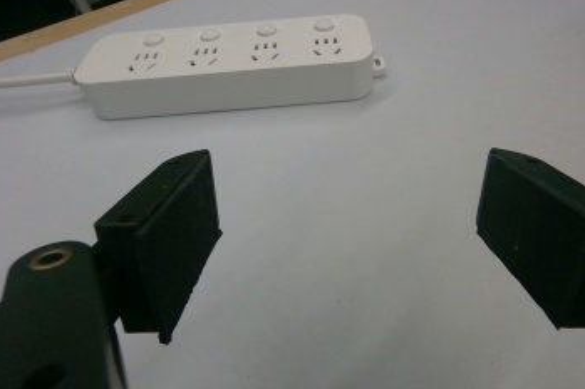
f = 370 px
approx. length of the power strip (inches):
7.9
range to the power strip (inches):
9.4
